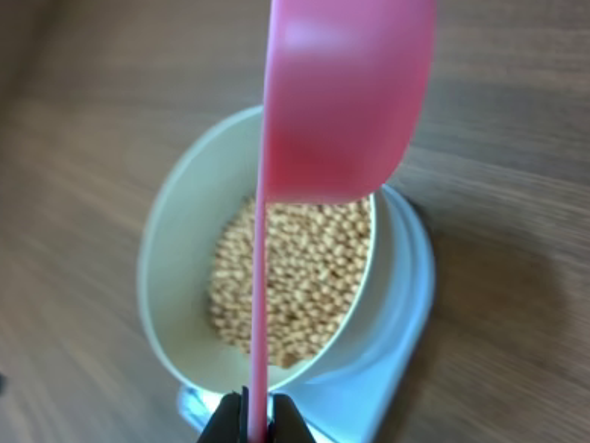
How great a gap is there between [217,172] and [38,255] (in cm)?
40.8

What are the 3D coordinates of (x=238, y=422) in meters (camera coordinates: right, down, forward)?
(-0.009, 0.032, 0.077)

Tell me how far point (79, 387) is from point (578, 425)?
0.44 metres

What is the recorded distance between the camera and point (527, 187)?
298 millimetres

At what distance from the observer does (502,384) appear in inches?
10.76

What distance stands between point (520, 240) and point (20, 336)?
0.57 meters

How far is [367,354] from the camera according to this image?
0.28 meters

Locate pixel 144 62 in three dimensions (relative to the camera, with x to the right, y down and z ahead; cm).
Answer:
(-18.5, -19.5, 59.8)

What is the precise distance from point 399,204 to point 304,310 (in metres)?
0.09

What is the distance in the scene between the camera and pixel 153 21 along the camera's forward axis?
614 millimetres

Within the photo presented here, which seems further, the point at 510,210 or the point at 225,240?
the point at 225,240

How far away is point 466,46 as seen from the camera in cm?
35.0

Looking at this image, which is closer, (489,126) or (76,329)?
(489,126)

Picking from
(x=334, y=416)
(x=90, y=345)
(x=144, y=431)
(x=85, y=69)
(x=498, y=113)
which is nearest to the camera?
(x=334, y=416)

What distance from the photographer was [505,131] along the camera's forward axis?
31.6 cm

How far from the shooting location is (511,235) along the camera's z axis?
29.5 cm

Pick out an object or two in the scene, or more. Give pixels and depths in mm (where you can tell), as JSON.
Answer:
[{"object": "bowl", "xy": [170, 282], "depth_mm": 328}, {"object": "scoop", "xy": [343, 70]}]

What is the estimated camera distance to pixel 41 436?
502 mm
